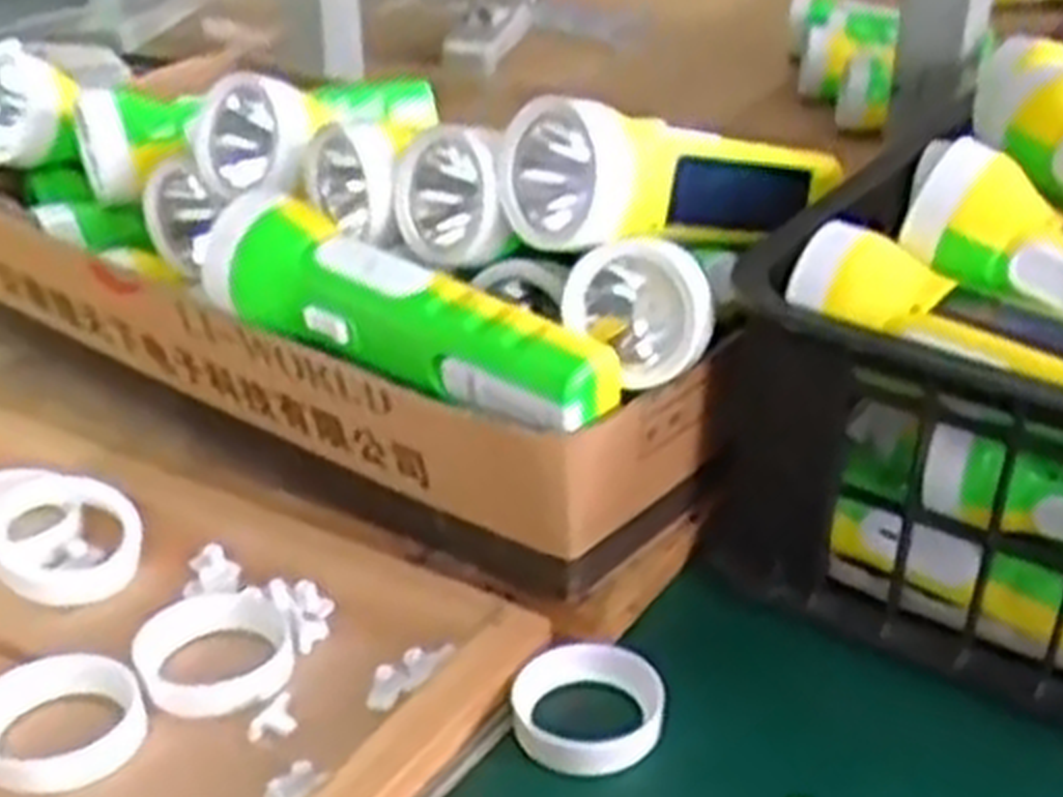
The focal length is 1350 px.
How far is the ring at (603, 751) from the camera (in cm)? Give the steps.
Edge pixels: (509, 707), (665, 707)
Physical span ≈ 5.6 cm
Apparent span = 665 - 509 = 156 px
Depth = focal length × physical span / apparent span = 1350 × 5.6 / 156 = 48.5 cm
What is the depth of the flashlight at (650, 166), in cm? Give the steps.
Edge pixels: (502, 137), (830, 190)
Physical span ≈ 13.2 cm
Apparent span = √((830 - 502)² + (190 - 137)²) = 332 px
Depth = focal length × physical span / apparent span = 1350 × 13.2 / 332 = 53.7 cm
